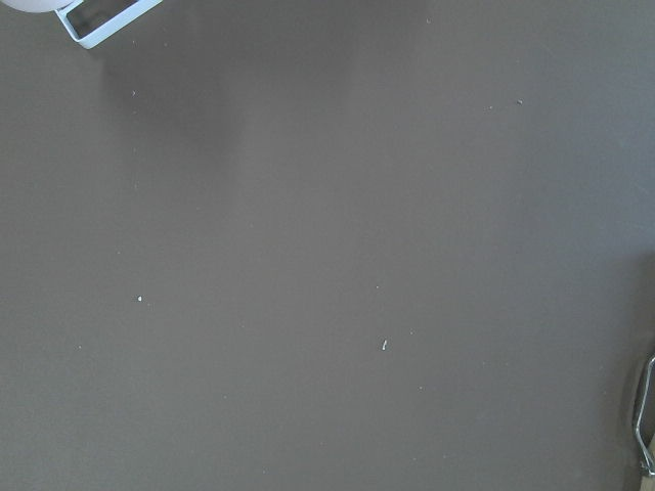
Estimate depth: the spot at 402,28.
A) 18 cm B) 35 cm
B
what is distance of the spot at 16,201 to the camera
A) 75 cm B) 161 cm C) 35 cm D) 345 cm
C
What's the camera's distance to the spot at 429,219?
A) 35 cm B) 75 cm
A
